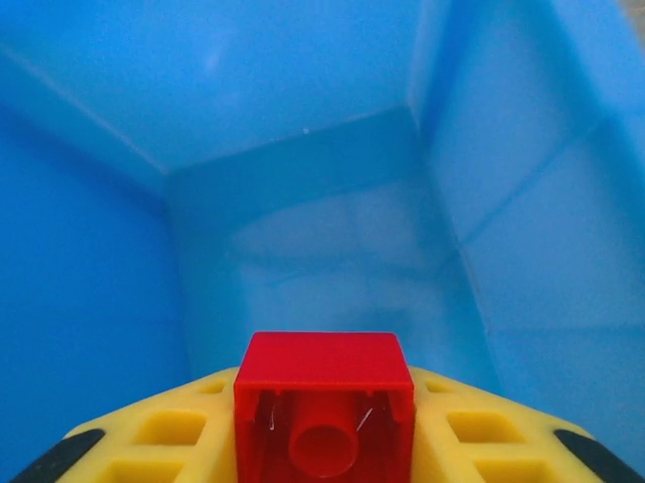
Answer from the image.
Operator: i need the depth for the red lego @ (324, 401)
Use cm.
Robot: Approx. 7.1 centimetres
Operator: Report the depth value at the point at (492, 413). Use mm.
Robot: Approx. 69 millimetres
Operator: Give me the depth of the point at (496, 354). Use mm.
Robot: Approx. 156 millimetres
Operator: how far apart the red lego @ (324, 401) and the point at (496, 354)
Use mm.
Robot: Approx. 111 millimetres
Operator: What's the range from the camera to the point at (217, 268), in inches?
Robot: Approx. 7.1 inches
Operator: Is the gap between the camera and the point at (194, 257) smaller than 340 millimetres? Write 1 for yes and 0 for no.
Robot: 1
